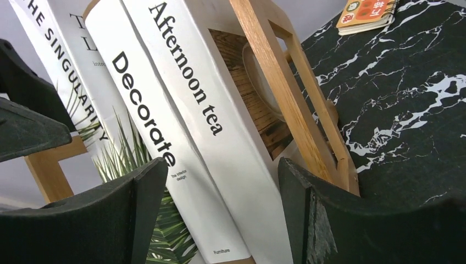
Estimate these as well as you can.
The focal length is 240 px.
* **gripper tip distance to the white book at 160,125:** 0.051 m
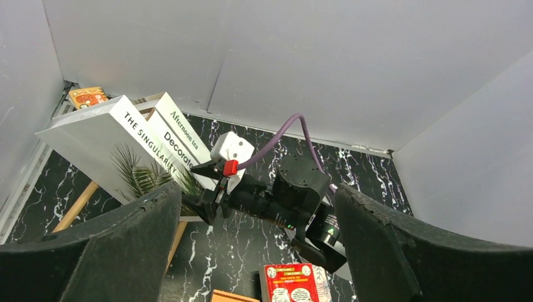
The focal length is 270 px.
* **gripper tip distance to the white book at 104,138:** 0.335 m
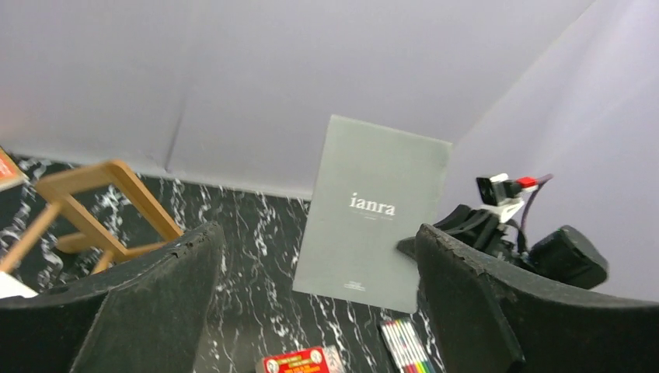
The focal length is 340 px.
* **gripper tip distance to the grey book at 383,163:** 0.279 m
